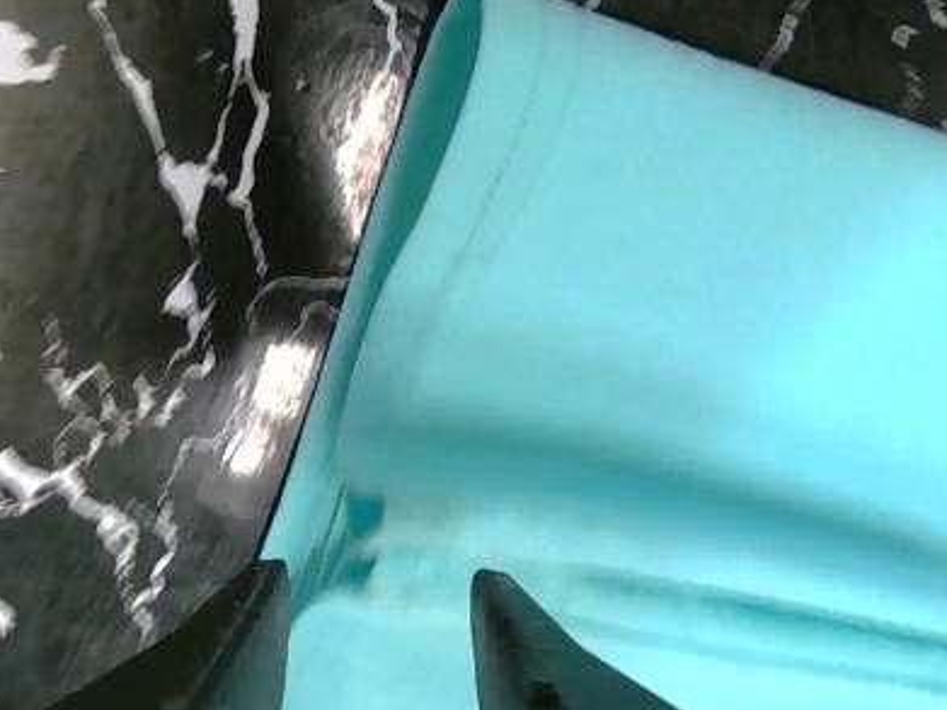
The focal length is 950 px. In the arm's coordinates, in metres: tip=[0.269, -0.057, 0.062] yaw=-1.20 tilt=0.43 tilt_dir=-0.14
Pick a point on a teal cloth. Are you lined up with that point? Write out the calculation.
Teal cloth: at (713, 350)
Going straight down, the gripper lands at: (332, 455)
Offset right in the image ≈ 0.080 m
Offset up in the image ≈ 0.017 m
Image right, in the arm's axes = (cos(yaw), sin(yaw)) = (cos(-1.20), sin(-1.20)) = (0.362, -0.932)
Image up, in the arm's axes = (-sin(yaw), cos(yaw)) = (0.932, 0.362)
Move = offset right · image right + offset up · image up = 0.080 · (0.362, -0.932) + 0.017 · (0.932, 0.362) = (0.045, -0.068) m
New position = tip + move = (0.269, -0.057) + (0.045, -0.068) = (0.314, -0.125) m
Length of the move = √(0.045² + (-0.068)²) = 0.082 m
Lined up (within 0.02 m)? 0.082 ≥ 0.02, so no
